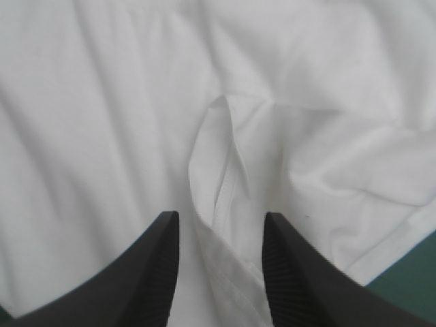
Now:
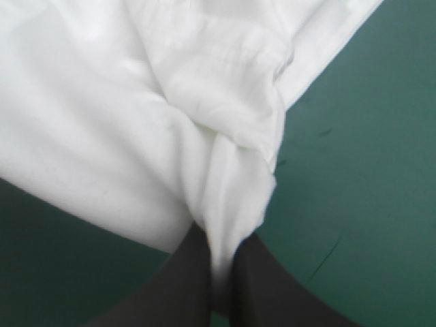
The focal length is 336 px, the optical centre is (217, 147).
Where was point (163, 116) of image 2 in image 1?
out of view
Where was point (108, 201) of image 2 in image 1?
out of view
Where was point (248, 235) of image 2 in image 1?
on the gripper
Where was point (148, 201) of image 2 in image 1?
out of view
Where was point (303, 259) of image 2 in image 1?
out of view
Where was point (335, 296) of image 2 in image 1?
out of view
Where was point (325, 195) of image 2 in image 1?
out of view
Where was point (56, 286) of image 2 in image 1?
out of view
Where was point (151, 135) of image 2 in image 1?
out of view
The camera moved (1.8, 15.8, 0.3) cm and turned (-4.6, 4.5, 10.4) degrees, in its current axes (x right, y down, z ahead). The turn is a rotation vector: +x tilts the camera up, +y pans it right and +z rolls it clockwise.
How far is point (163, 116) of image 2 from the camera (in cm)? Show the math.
Same point in image 1: out of view, so can't triangulate
Estimated depth: about 18.0 cm
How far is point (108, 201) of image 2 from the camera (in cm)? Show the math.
Same point in image 1: out of view, so can't triangulate
Estimated depth: about 18.7 cm
